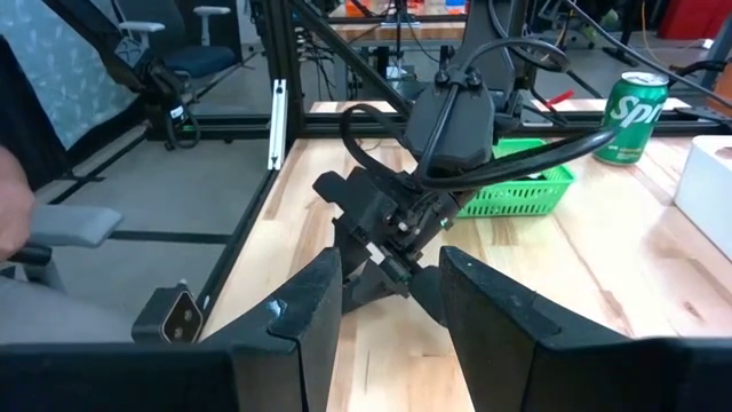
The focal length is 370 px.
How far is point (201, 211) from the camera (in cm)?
188.0
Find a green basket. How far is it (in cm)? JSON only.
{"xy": [522, 198], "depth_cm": 43.5}
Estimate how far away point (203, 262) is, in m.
1.56
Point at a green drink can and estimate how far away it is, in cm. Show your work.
Location: (634, 108)
Opposite edges: (614, 162), (646, 72)
Apparent size = sqrt((646 - 614)**2 + (162 - 72)**2) = 96 px
Actual size ~ 12.6 cm
Depth = focal length * actual size / apparent size = 370 * 12.6 / 96 = 48.6 cm
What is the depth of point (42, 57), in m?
2.00
